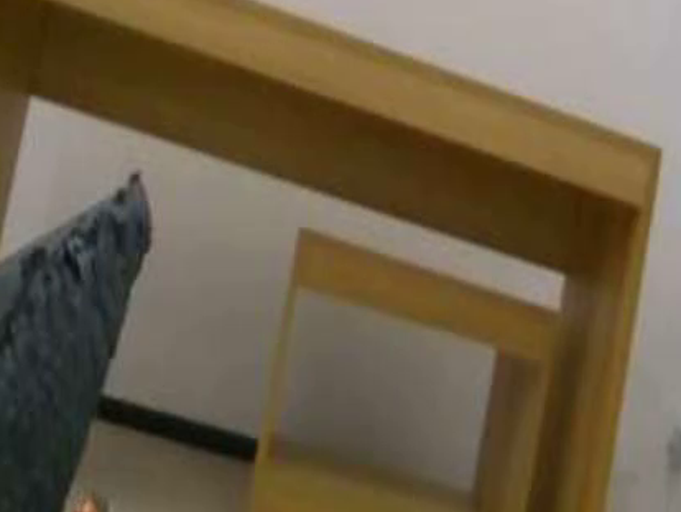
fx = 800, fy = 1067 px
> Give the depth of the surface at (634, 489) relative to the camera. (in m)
~2.155 m
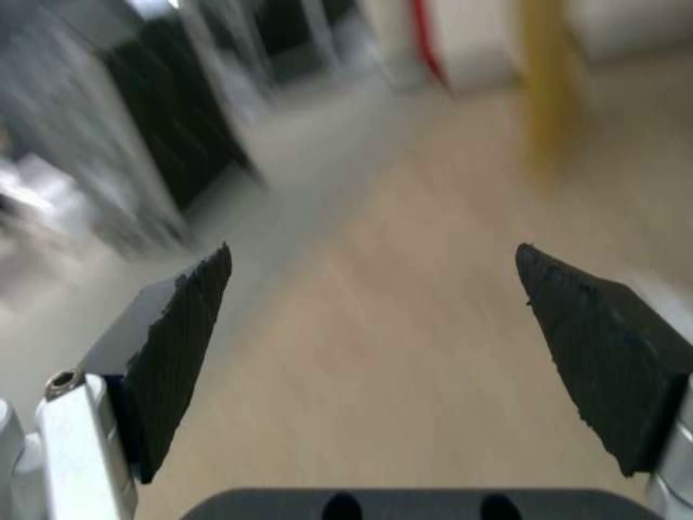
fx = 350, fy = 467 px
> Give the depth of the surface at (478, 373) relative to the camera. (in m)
~0.587 m
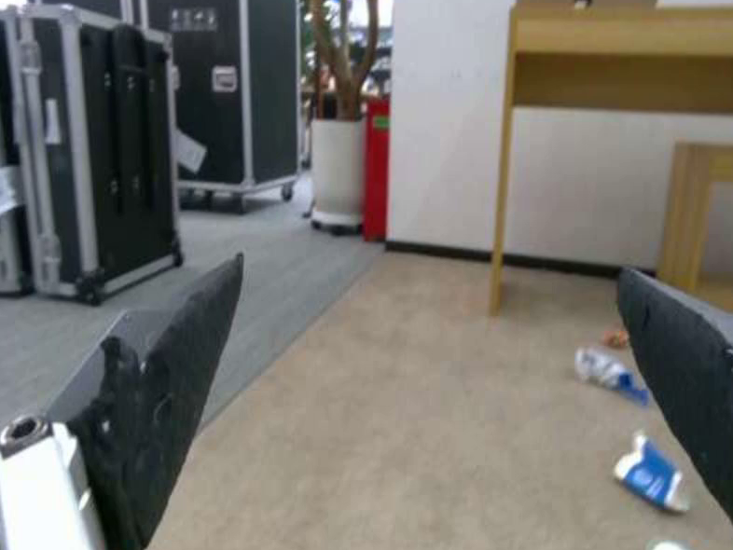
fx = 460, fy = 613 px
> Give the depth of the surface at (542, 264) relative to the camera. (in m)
~2.005 m
